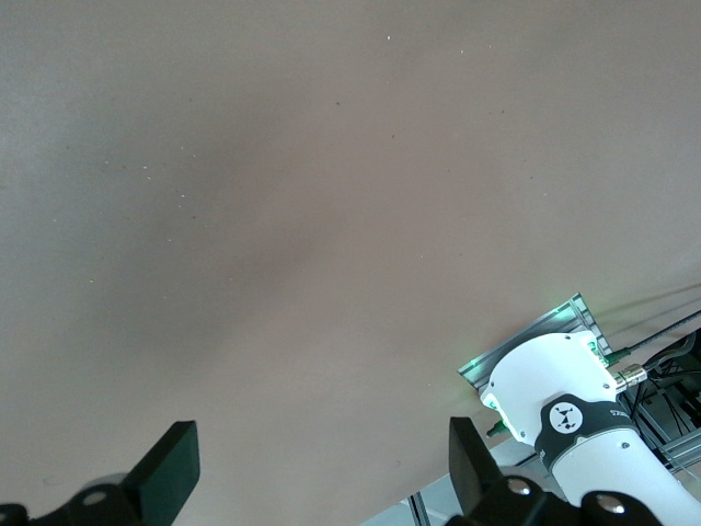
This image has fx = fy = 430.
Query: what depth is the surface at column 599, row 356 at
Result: 62.9 centimetres.
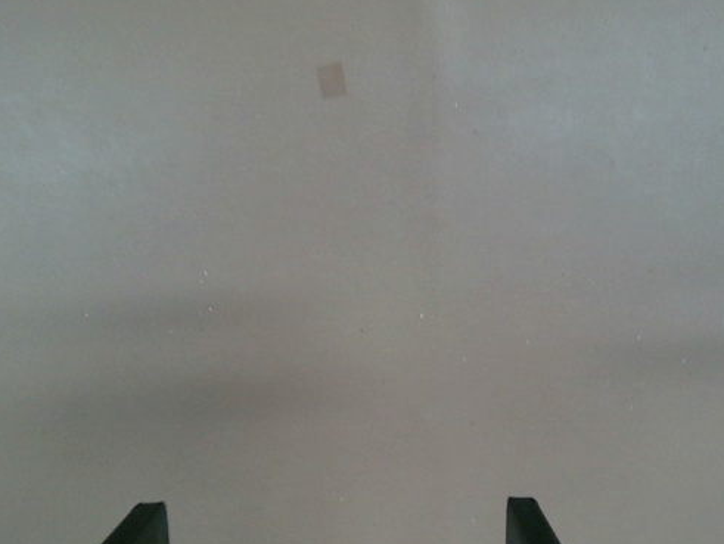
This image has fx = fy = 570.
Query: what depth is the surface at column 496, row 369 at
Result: 57.4 centimetres.
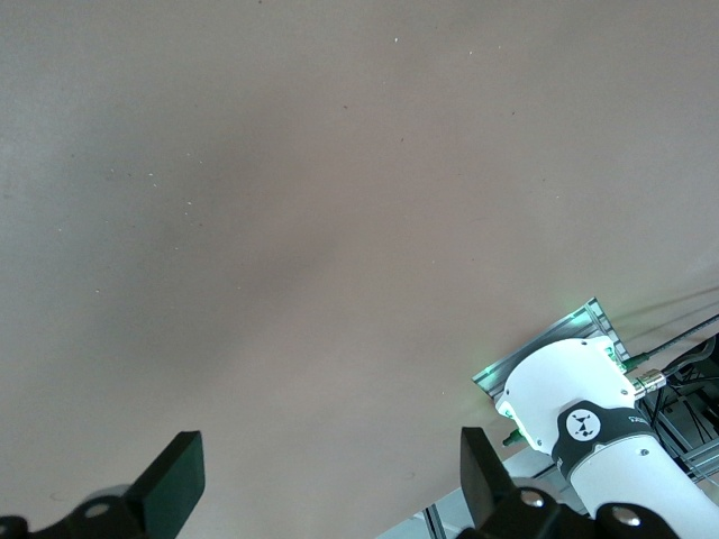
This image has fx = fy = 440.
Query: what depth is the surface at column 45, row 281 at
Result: 37.5 centimetres.
